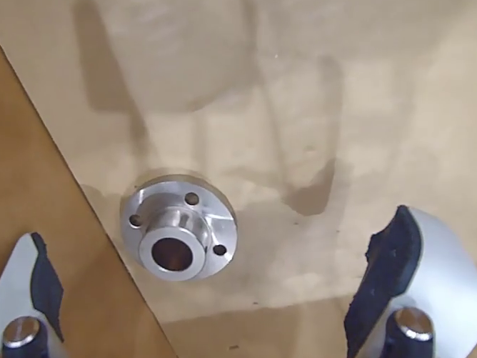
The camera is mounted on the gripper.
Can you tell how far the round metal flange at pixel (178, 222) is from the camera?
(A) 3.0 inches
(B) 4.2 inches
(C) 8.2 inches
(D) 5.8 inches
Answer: (D)
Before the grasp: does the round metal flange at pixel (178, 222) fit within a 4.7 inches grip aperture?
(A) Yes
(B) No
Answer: (A)
